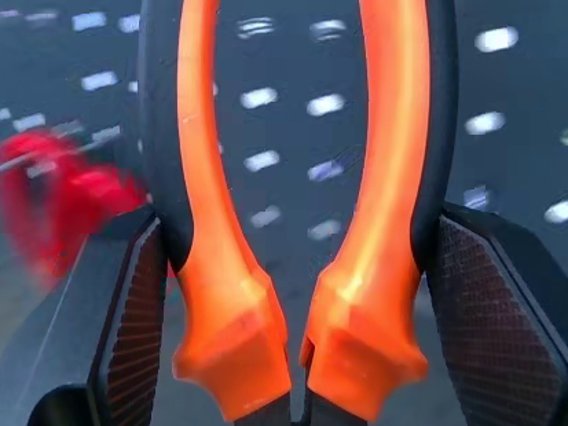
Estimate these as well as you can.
> Please compare the surface at (365, 315) and the surface at (308, 102) and say which is nearer to the camera.
[A] the surface at (308, 102)
[B] the surface at (365, 315)
B
> Does the pliers located at (391, 140) appear deeper in the image than the surface at (85, 147)?
[A] No
[B] Yes
A
> How far into the scene is the surface at (138, 311), counting from the camera?
[A] 46 mm
[B] 28 mm
[C] 74 mm
[D] 120 mm
C
> Quick one: depth of the surface at (502, 414)?
[A] 135 mm
[B] 76 mm
B
> what depth is the surface at (508, 242) at
[A] 79 mm
[B] 125 mm
[C] 196 mm
A
> What distance separates the surface at (68, 351) from the camera?
[A] 124 mm
[B] 62 mm
[C] 15 mm
[D] 31 mm
B
